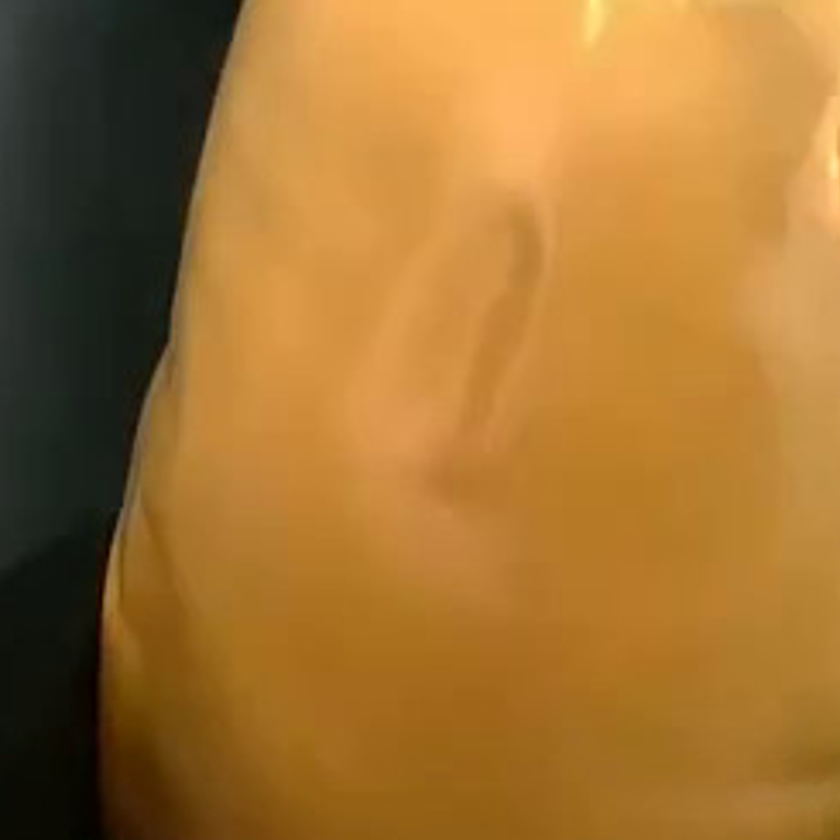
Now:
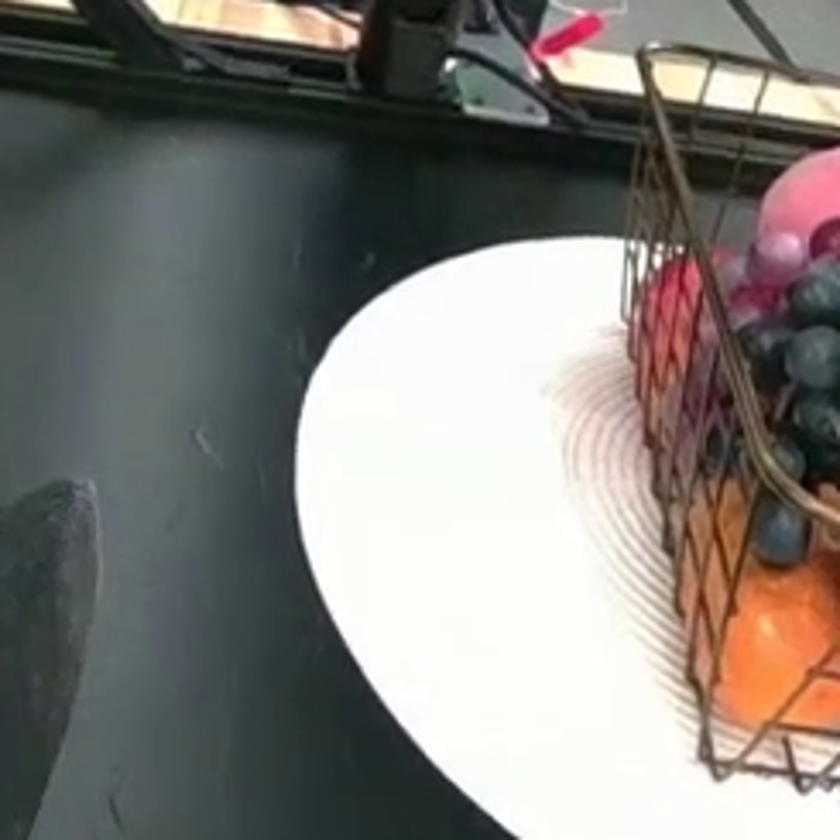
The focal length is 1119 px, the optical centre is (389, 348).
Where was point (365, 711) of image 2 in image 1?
hidden
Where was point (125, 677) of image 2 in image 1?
hidden
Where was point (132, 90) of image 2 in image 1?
out of view
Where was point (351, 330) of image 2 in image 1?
hidden
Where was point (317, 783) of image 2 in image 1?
hidden
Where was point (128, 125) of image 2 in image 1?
out of view
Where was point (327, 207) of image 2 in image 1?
out of view
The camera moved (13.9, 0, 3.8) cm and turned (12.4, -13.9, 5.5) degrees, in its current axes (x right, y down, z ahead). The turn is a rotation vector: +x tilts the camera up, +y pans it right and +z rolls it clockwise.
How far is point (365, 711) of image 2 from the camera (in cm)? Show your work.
In image 1: hidden, so can't triangulate
Depth ~ 32.1 cm
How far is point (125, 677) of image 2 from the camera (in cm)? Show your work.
In image 1: hidden, so can't triangulate
Depth ~ 31.7 cm
